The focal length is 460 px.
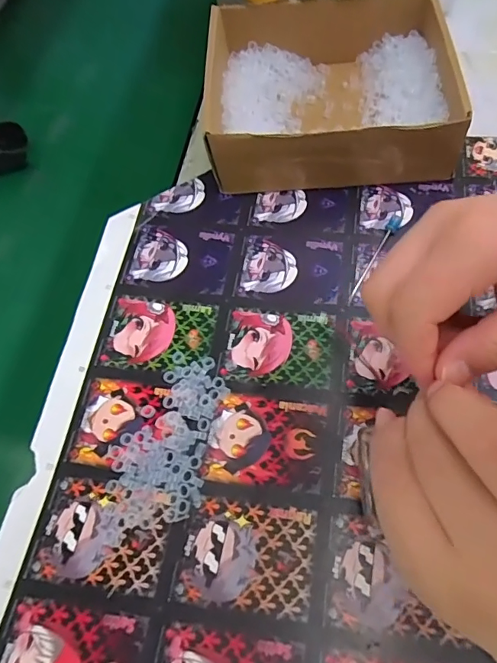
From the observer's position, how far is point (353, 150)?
1.130ft

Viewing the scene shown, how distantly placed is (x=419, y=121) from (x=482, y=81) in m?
0.120

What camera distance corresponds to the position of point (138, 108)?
0.625 metres

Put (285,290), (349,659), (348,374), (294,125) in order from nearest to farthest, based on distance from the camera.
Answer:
(349,659)
(348,374)
(285,290)
(294,125)

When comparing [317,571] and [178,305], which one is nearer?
[317,571]

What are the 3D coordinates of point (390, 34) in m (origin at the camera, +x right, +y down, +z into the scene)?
(0.138, -0.290, 0.401)

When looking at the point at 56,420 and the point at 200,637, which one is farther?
the point at 56,420

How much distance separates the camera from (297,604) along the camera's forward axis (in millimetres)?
290

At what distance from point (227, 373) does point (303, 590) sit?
142 mm

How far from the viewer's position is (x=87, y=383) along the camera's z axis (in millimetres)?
360

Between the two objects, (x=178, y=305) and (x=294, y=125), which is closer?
(x=178, y=305)

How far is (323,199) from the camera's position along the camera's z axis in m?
0.385

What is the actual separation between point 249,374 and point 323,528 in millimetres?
111

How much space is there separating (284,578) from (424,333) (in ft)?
0.626

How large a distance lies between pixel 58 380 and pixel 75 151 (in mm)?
274

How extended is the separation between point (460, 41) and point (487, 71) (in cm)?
4.3

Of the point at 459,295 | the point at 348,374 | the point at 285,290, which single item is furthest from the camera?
the point at 285,290

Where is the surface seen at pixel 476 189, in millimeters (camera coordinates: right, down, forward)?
(196, -122, 361)

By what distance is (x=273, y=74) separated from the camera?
1.385ft

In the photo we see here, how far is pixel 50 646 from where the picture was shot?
0.305 m

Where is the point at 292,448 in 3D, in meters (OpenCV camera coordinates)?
(0.031, 0.077, 0.321)

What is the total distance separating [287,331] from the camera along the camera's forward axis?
13.77 inches

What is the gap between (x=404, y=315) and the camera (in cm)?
18.5
